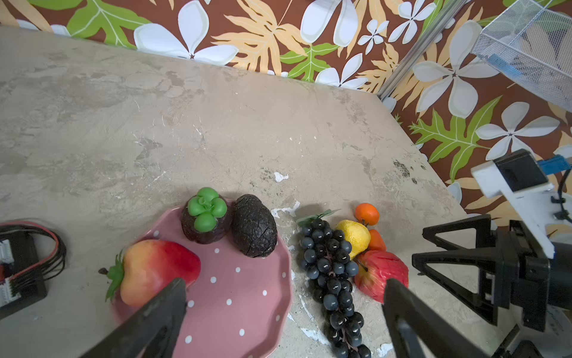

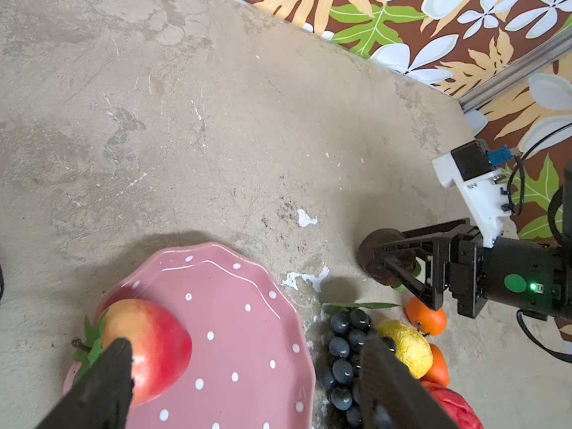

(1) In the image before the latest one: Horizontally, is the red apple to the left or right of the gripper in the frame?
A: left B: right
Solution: A
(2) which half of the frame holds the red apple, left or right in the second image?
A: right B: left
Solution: B
